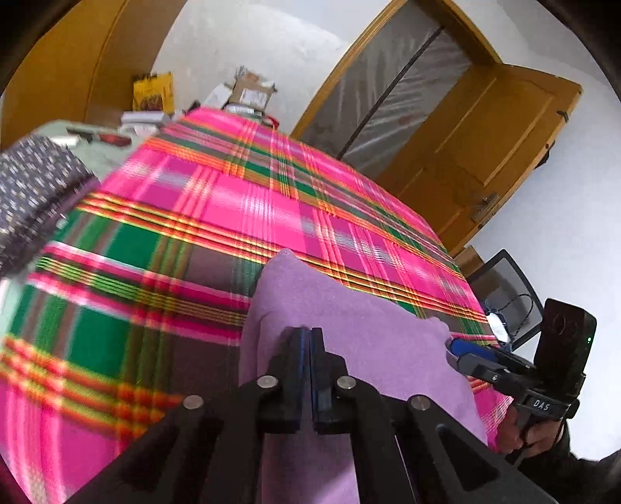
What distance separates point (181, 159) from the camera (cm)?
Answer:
23.0 centimeters
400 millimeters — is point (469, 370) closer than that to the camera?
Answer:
Yes
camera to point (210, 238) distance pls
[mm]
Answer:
182 millimeters
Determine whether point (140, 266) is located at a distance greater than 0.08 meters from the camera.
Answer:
Yes
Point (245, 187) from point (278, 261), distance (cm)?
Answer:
14.1 centimeters
